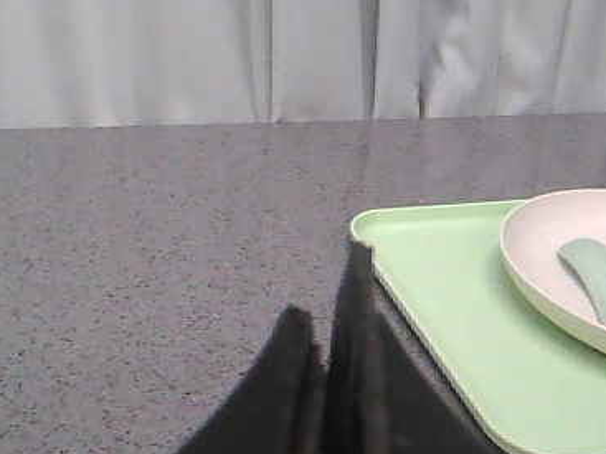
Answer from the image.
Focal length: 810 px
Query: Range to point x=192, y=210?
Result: 61.5 cm
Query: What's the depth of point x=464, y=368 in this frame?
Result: 44.6 cm
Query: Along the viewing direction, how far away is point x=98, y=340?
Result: 45.6 cm
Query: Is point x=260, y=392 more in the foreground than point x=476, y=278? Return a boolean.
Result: true
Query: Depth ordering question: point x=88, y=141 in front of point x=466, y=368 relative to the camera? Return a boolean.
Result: false
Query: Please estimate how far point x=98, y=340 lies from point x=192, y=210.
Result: 17.8 cm
